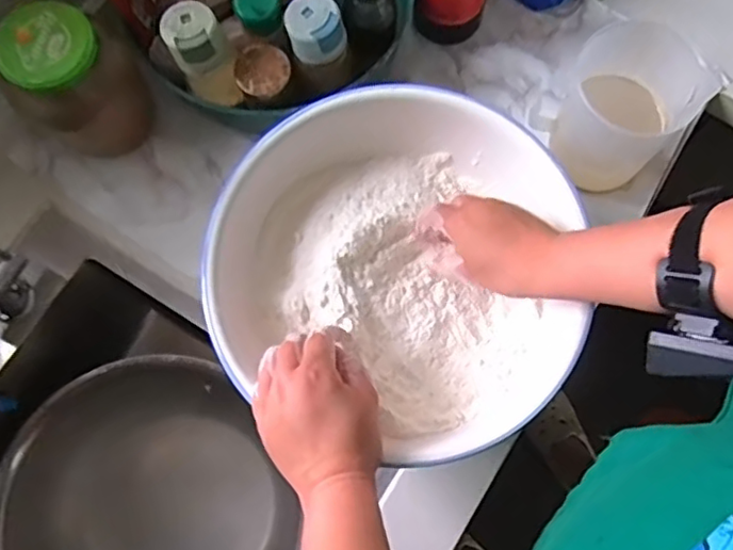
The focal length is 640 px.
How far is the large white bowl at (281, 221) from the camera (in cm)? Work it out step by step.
Edge pixels: (202, 303), (592, 306)
Actual span ≈ 35.3 cm
Span in the image = √((592 − 202)² + (306 − 303)²) = 390 px
Distance from the camera = focal length × actual span ÷ span in the image = 640 × 35.3 ÷ 390 = 57.9 cm
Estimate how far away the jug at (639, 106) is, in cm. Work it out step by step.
Edge pixels: (688, 42), (572, 179)
Actual span ≈ 17.3 cm
Span in the image = √((688 − 572)² + (179 − 42)²) = 180 px
Distance from the camera = focal length × actual span ÷ span in the image = 640 × 17.3 ÷ 180 = 61.5 cm
